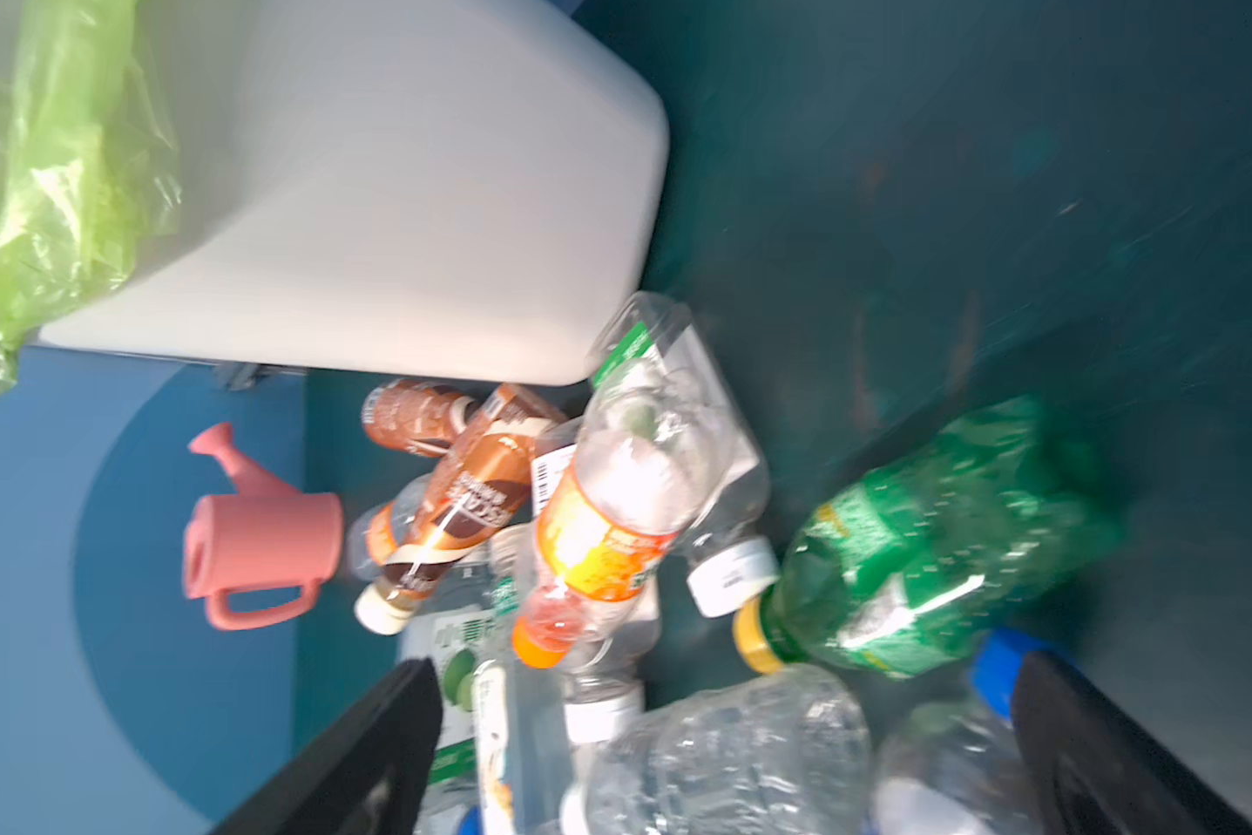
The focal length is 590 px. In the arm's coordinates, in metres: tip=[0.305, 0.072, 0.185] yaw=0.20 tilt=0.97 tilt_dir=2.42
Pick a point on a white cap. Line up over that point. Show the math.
White cap: pixel (733, 576)
Going straight down, the gripper lands at: (967, 597)
Offset right in the image: about -0.102 m
Offset up in the image: about -0.001 m
Image right, in the arm's axes = (cos(yaw), sin(yaw)) = (cos(0.20), sin(0.20)) = (0.980, 0.199)
Image up, in the arm's axes = (-sin(yaw), cos(yaw)) = (-0.199, 0.980)
Move = offset right * image right + offset up * image up = -0.102 * (0.980, 0.199) + (-0.001) * (-0.199, 0.980) = (-0.100, -0.021) m
New position = tip + move = (0.305, 0.072) + (-0.100, -0.021) = (0.205, 0.051) m
Distance to move = sqrt((-0.100)^2 + (-0.021)^2) = 0.102 m
Lined up before the move (within 0.02 m)? 0.102 >= 0.02, so no
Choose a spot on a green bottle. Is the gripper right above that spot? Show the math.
Green bottle: pixel (971, 526)
Going straight down, the gripper lands at: (967, 597)
Offset right in the image: about 0.004 m
Offset up in the image: about 0.021 m
Image right, in the arm's axes = (cos(yaw), sin(yaw)) = (cos(0.20), sin(0.20)) = (0.980, 0.199)
Image up, in the arm's axes = (-sin(yaw), cos(yaw)) = (-0.199, 0.980)
Move = offset right * image right + offset up * image up = 0.004 * (0.980, 0.199) + 0.021 * (-0.199, 0.980) = (0.000, 0.021) m
New position = tip + move = (0.305, 0.072) + (0.000, 0.021) = (0.305, 0.093) m
Distance to move = sqrt(0.000^2 + 0.021^2) = 0.021 m
Lined up (within 0.02 m)? 0.021 >= 0.02, so no
